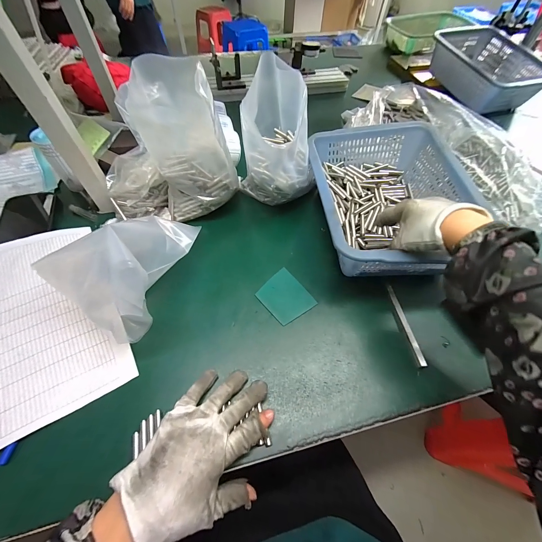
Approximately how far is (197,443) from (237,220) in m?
0.39

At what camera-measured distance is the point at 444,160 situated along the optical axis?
418 millimetres

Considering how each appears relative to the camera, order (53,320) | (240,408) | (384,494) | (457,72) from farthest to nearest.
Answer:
(384,494) > (457,72) > (53,320) > (240,408)

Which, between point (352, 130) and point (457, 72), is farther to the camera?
point (457, 72)

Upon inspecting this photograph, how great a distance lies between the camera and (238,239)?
1.759ft

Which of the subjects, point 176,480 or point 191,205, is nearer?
point 176,480

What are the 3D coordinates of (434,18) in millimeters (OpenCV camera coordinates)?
(696, -1075, 1072)

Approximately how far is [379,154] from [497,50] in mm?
822

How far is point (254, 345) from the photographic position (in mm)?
338

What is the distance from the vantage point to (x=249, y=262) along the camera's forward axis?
55.2cm

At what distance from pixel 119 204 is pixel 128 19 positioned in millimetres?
2073

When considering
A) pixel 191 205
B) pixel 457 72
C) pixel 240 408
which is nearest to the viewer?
pixel 240 408

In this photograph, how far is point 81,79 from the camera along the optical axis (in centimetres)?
63.6

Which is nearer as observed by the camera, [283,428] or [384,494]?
[283,428]

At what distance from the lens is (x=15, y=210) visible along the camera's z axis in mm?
640

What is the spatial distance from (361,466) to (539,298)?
0.96 meters

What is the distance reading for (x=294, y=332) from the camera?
34.8 centimetres

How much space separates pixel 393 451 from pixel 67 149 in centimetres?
123.2

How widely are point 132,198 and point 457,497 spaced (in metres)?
1.28

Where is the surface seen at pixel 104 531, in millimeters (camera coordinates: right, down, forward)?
(-134, 210, 204)

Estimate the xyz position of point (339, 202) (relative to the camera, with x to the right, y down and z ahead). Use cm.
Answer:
(12.3, -12.3, 45.4)

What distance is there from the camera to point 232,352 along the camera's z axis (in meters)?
0.33

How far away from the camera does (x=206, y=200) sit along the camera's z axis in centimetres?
43.0
